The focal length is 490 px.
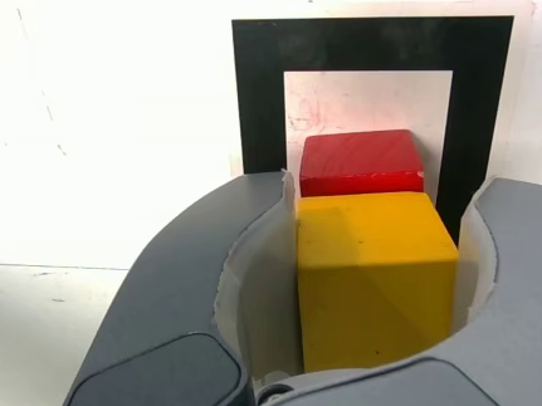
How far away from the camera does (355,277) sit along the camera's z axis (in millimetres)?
117

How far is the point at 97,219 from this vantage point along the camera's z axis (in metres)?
0.225

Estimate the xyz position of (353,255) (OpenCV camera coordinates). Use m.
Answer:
(0.020, 0.013, 0.119)

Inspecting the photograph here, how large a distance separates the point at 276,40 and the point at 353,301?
103 mm

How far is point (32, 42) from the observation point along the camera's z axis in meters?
0.191

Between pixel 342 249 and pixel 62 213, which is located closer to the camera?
pixel 342 249

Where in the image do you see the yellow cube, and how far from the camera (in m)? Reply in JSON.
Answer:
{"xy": [372, 278], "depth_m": 0.116}

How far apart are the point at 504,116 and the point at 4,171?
209 mm

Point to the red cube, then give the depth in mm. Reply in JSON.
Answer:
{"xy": [357, 161], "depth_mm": 165}

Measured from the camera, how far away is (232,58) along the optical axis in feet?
0.604

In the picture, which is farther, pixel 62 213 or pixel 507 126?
pixel 62 213

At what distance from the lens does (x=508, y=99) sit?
177 mm

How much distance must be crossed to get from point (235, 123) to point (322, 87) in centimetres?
3.7

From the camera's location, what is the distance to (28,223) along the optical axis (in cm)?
23.1

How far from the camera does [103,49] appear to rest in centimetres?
18.9

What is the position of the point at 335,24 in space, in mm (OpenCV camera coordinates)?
(23, -63, 173)

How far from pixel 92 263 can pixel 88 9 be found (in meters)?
0.115

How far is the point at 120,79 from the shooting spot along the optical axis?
19.3 centimetres
